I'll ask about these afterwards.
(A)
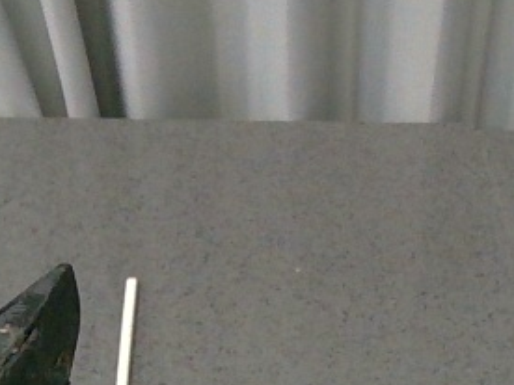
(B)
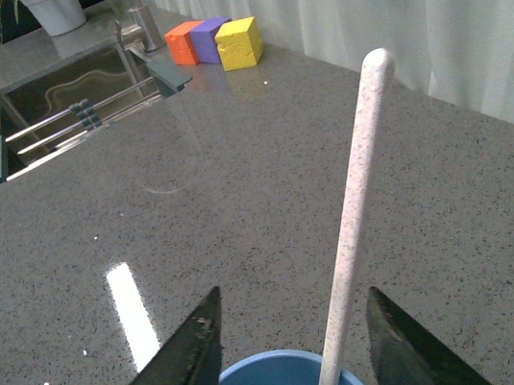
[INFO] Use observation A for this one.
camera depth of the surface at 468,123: 72 cm
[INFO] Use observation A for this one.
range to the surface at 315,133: 67 cm
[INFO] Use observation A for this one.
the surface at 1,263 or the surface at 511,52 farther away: the surface at 511,52
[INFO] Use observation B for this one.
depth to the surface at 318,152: 43 cm
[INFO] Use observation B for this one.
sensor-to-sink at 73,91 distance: 104 cm
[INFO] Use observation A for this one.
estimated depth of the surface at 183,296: 50 cm
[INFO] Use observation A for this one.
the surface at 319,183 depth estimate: 61 cm
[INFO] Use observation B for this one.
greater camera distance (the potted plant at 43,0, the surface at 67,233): the potted plant at 43,0
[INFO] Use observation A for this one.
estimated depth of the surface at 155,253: 54 cm
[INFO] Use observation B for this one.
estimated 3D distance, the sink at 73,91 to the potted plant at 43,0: 42 cm
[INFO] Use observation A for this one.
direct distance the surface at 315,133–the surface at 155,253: 21 cm
